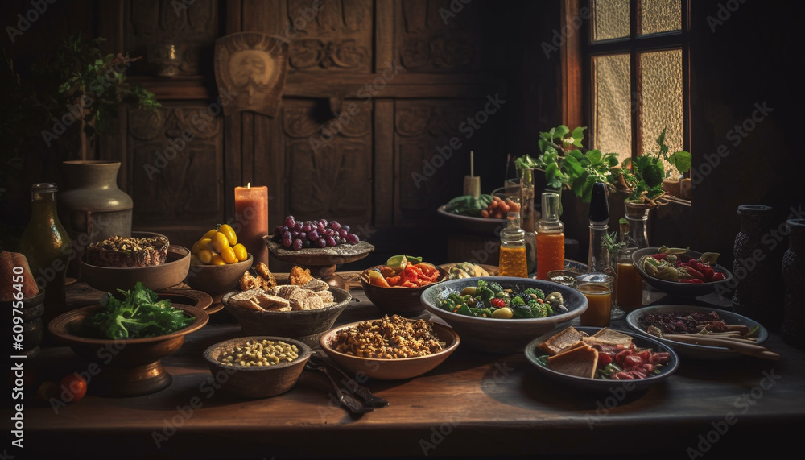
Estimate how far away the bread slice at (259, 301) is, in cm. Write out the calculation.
Endpoints: (230, 296), (291, 310)
Physical size ~ 18.0 cm
Apparent size = sqrt((291 - 230)**2 + (310 - 296)**2) = 63 px
Focal length ~ 700 px
Depth = focal length * physical size / apparent size = 700 * 18.0 / 63 = 200.0 cm
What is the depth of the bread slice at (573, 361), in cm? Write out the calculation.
Endpoints: (547, 358), (597, 364)
Physical size ~ 12.9 cm
Apparent size = sqrt((597 - 547)**2 + (364 - 358)**2) = 50 px
Depth = focal length * physical size / apparent size = 700 * 12.9 / 50 = 180.6 cm
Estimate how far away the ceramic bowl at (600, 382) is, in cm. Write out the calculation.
Endpoints: (523, 351), (679, 367)
Physical size ~ 38.8 cm
Apparent size = sqrt((679 - 523)**2 + (367 - 351)**2) = 157 px
Depth = focal length * physical size / apparent size = 700 * 38.8 / 157 = 173.0 cm
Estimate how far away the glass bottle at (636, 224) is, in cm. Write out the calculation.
Endpoints: (636, 200), (639, 248)
Physical size ~ 17.4 cm
Apparent size = sqrt((639 - 636)**2 + (248 - 200)**2) = 48 px
Depth = focal length * physical size / apparent size = 700 * 17.4 / 48 = 253.7 cm
